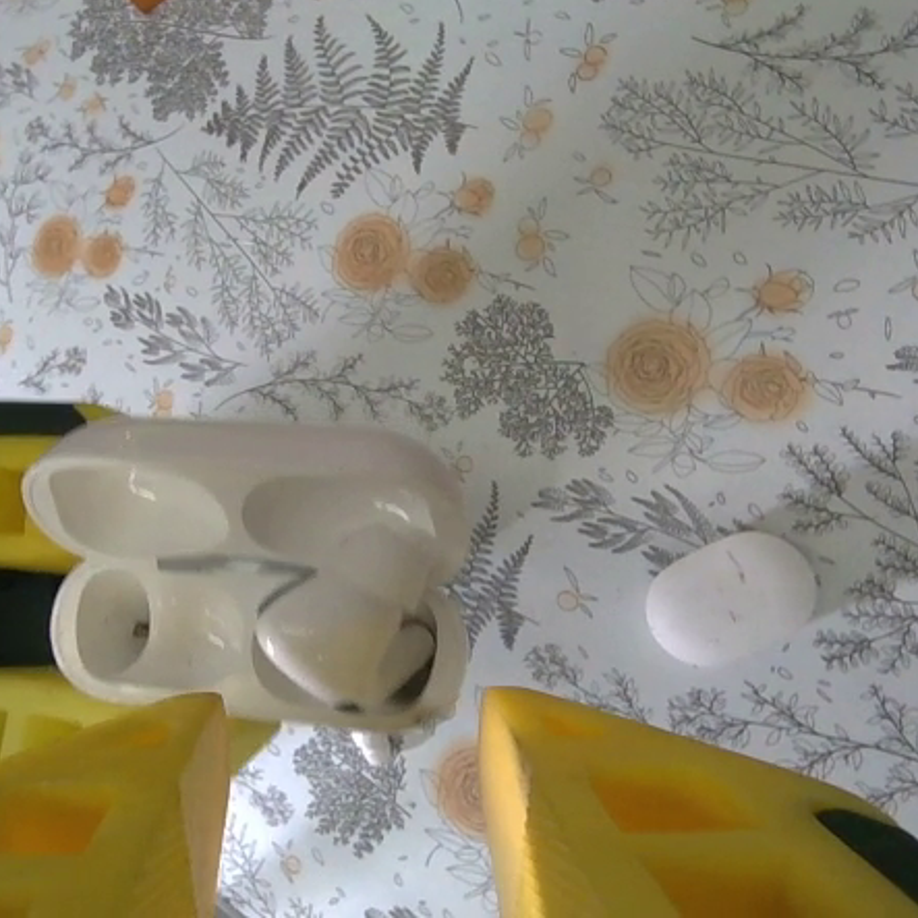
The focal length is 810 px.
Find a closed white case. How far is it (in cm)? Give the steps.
Pixel: (734, 597)
Edges: (654, 639), (808, 562)
Apparent size = √((808 − 654)² + (639 − 562)²) = 172 px
Real size ≈ 6.1 cm
Depth = focal length × real size ÷ apparent size = 810 × 6.1 ÷ 172 = 28.7 cm
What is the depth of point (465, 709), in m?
0.351
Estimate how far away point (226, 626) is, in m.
0.112
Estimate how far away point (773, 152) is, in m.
0.327
